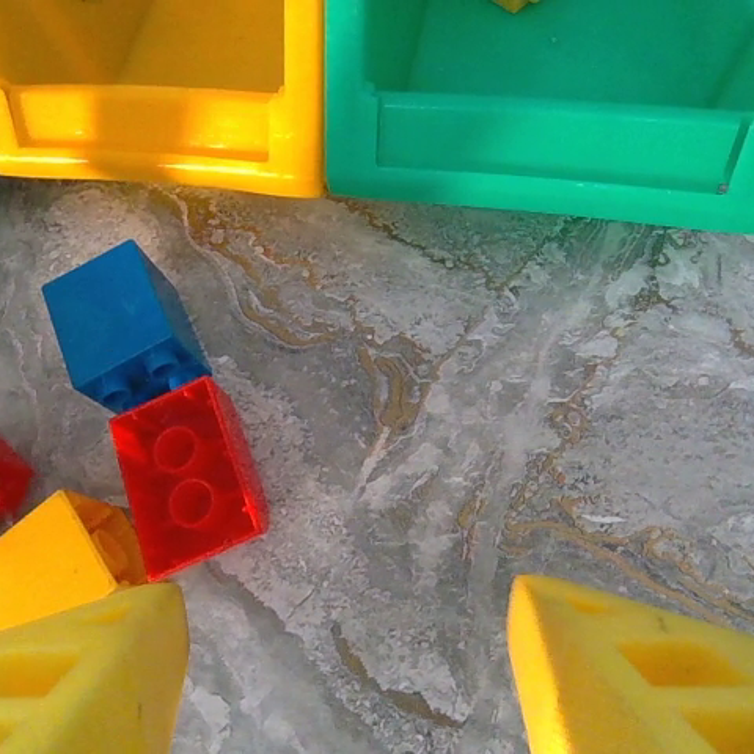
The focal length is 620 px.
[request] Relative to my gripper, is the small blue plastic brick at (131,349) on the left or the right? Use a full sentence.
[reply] In this image, the small blue plastic brick at (131,349) sits on the gripper's left.
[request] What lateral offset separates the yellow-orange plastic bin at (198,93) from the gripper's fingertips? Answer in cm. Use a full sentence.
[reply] The lateral offset of the yellow-orange plastic bin at (198,93) from the gripper fingertips is 4.3 cm left.
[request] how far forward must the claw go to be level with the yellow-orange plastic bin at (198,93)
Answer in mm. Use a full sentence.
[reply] For the fingertips to be even with the yellow-orange plastic bin at (198,93), the arm must advance 131 mm.
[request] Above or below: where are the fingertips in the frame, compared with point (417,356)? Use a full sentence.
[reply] The fingertips appear below point (417,356) in the frame.
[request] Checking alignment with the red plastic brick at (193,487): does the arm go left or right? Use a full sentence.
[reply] Measured against the claw, the red plastic brick at (193,487) lies left.
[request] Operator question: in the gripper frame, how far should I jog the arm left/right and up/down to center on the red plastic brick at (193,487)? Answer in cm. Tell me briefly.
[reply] Move the gripper 4.0 cm left and 2.5 cm down.
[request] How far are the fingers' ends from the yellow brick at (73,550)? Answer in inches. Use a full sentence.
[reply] Measured from the fingertips, the yellow brick at (73,550) is 3.6 in away.
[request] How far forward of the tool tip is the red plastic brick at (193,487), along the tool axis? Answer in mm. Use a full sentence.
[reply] The approach-axis offset between the TCP and the red plastic brick at (193,487) is 67 mm.
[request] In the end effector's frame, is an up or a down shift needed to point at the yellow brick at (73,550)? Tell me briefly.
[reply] Move down.
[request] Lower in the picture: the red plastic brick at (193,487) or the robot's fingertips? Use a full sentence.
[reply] In the picture, the robot's fingertips appear lower than the red plastic brick at (193,487).
